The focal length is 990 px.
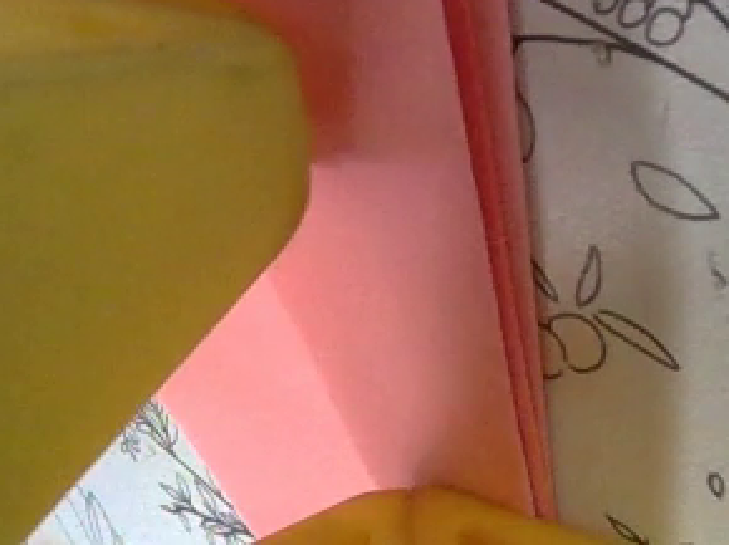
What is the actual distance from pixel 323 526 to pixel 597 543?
2.2cm

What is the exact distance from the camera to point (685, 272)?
0.221 ft

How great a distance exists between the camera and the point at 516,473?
0.274 feet

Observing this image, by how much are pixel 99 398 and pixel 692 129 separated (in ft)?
0.136

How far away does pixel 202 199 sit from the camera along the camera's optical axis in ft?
0.210

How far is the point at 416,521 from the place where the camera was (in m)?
0.084

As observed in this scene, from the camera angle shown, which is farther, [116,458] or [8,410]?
[116,458]

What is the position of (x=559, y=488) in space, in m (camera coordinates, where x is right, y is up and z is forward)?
(0.016, -0.018, 0.083)

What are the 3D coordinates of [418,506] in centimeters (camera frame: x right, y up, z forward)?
(0.5, -2.0, 8.7)

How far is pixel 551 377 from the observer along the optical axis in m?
0.079

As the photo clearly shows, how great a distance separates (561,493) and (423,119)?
0.033m

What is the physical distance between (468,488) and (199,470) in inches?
1.83

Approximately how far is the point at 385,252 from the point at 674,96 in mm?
29

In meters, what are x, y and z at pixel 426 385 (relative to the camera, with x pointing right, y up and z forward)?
(0.005, -0.010, 0.086)

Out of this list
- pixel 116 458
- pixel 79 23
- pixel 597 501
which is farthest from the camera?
pixel 116 458

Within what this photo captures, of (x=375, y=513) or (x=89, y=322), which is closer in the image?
(x=89, y=322)

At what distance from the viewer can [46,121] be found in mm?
52

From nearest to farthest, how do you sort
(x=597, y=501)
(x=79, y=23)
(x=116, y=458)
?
(x=79, y=23) → (x=597, y=501) → (x=116, y=458)

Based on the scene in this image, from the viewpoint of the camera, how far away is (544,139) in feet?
0.234

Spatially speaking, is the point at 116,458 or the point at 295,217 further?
the point at 116,458

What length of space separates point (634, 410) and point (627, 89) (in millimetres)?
25

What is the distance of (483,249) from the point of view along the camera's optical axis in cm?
7.7

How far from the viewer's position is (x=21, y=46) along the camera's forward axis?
2.06 inches
